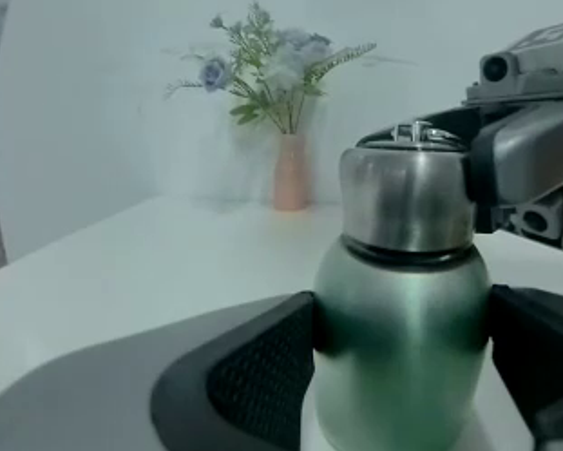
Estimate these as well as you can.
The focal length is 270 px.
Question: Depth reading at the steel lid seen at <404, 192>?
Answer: Roughly 7.8 centimetres

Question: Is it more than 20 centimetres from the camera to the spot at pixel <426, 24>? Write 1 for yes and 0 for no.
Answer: 1

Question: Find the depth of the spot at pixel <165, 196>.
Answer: Roughly 55.7 centimetres

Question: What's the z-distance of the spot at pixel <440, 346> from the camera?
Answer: Roughly 8.7 centimetres

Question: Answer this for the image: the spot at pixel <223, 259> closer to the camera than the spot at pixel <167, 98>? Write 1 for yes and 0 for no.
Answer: 1

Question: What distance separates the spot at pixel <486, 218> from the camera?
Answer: Roughly 15.4 centimetres

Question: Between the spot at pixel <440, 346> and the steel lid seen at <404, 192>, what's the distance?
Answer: Roughly 5.9 centimetres

